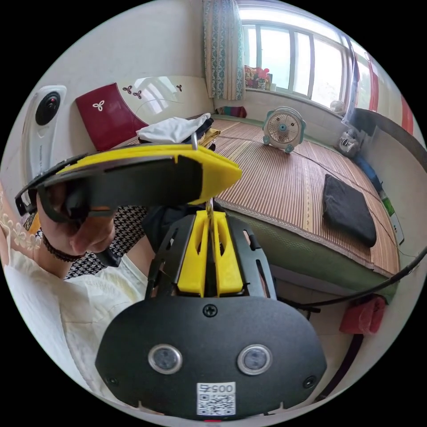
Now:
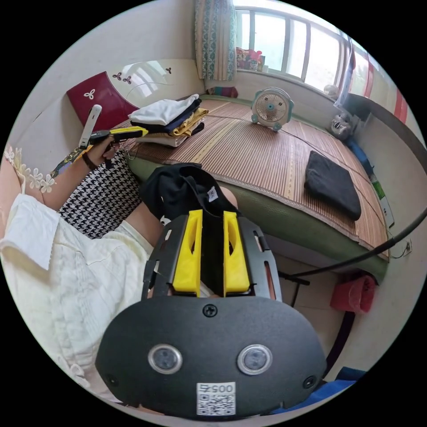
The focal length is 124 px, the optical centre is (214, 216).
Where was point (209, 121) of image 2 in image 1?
[220, 142]
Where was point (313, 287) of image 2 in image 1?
[324, 315]
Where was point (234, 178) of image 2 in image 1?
[250, 208]
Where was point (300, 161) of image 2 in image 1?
[316, 186]
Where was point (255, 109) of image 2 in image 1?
[266, 130]
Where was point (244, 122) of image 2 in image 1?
[256, 144]
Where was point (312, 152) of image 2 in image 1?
[326, 175]
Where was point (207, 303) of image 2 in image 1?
on the gripper
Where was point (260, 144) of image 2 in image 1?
[275, 169]
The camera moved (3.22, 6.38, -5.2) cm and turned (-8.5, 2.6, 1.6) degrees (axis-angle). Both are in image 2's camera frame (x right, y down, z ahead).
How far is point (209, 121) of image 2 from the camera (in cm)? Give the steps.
Same point in image 1: (220, 142)
Lens distortion: too large to triangulate
Depth ≈ 89.3 cm
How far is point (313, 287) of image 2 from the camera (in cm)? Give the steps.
Same point in image 1: (324, 315)
Lens distortion: too large to triangulate
Depth ≈ 78.4 cm
